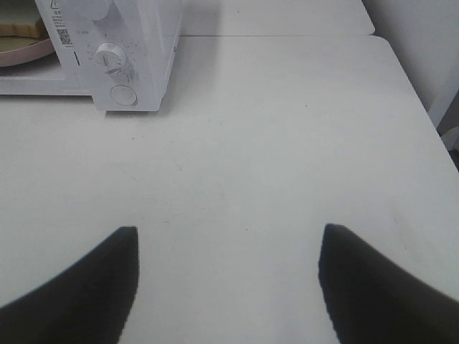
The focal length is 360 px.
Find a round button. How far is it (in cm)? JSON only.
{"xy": [123, 94], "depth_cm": 50.8}
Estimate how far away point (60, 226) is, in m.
0.414
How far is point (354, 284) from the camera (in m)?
0.095
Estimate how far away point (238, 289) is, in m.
0.359
